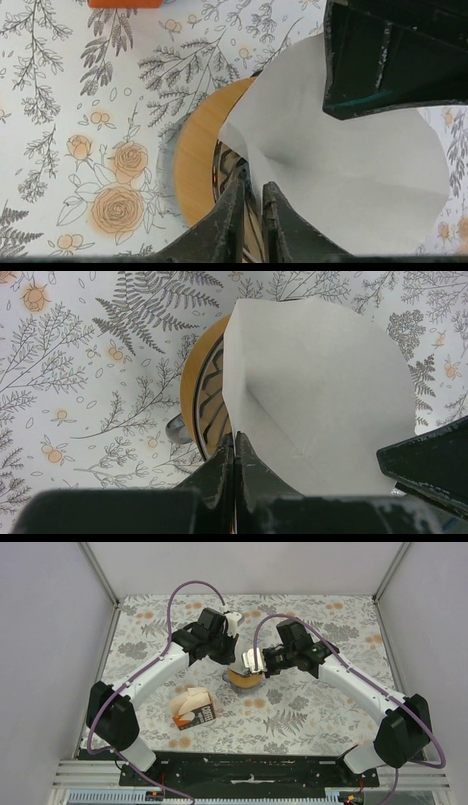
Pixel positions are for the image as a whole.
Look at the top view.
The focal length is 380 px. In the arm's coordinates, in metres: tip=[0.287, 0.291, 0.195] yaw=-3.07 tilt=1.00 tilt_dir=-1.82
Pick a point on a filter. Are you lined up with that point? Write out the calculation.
Filter: at (336, 164)
Spot straight below the gripper: (199, 183)
Gap right in the image ≈ 0.052 m
Gap up in the image ≈ 0.009 m
Image right, in the arm's axes = (cos(yaw), sin(yaw)) = (cos(-3.07), sin(-3.07)) = (-0.997, -0.072)
Image up, in the arm's axes = (-sin(yaw), cos(yaw)) = (0.072, -0.997)
Move = gap right × image right + gap up × image up = 0.052 × (-0.997, -0.072) + 0.009 × (0.072, -0.997) = (-0.051, -0.013) m
New position = tip + move = (0.287, 0.291) + (-0.051, -0.013) = (0.236, 0.278) m
Distance to move = √((-0.051)² + (-0.013)²) = 0.053 m
Lined up (within 0.02 m)? 0.053 ≥ 0.02, so no
